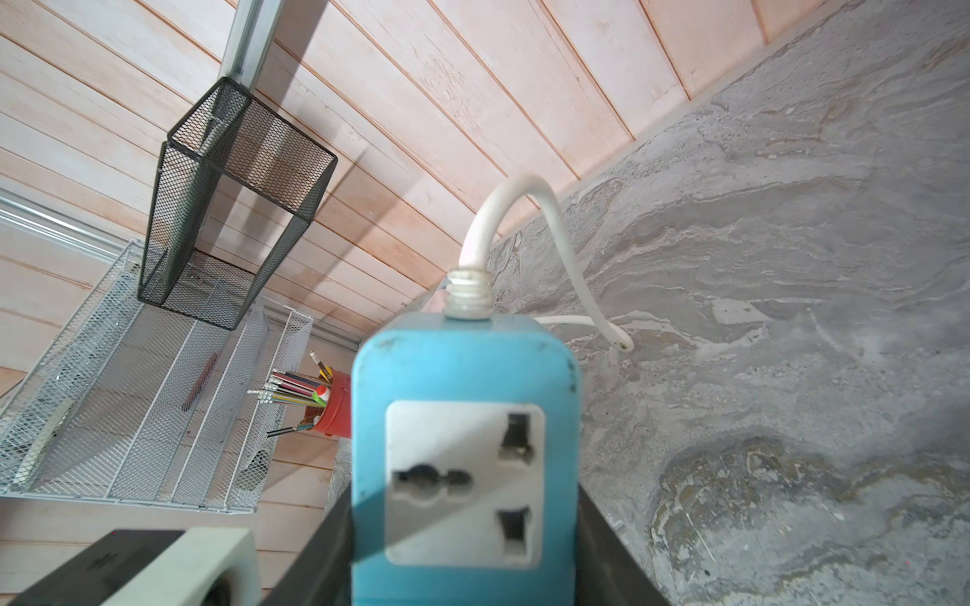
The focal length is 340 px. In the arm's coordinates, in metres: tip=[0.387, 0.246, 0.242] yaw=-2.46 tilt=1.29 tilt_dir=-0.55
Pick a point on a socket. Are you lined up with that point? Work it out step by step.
Socket: at (465, 480)
Going straight down, the gripper lands at: (742, 548)
Offset right in the picture ≈ 0.025 m, ignoring height (the point only appears left of the landing spot because of the viewpoint)
Offset up in the picture ≈ -0.004 m
Picture right, in the arm's axes = (cos(yaw), sin(yaw)) = (cos(-2.46), sin(-2.46)) = (-0.777, -0.630)
Picture up, in the arm's axes = (-sin(yaw), cos(yaw)) = (0.630, -0.777)
Move = offset right × picture right + offset up × picture up = 0.025 × (-0.777, -0.630) + (-0.004) × (0.630, -0.777) = (-0.022, -0.013) m
Goal = tip + move = (0.387, 0.246) + (-0.022, -0.013) = (0.365, 0.233) m
Distance to move = √((-0.022)² + (-0.013)²) = 0.026 m
Lined up (within 0.02 m)? 0.026 ≥ 0.02, so no
